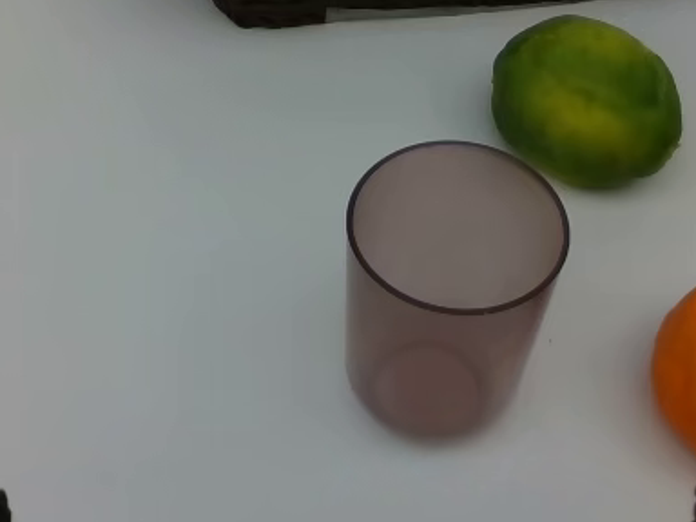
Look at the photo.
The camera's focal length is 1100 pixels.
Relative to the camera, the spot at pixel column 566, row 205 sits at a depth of 462 millimetres.
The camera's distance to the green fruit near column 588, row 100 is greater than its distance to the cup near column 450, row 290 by 71 millimetres.
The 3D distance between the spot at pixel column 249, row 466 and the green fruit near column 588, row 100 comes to 193 millimetres.
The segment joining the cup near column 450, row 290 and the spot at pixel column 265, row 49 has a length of 196 millimetres.
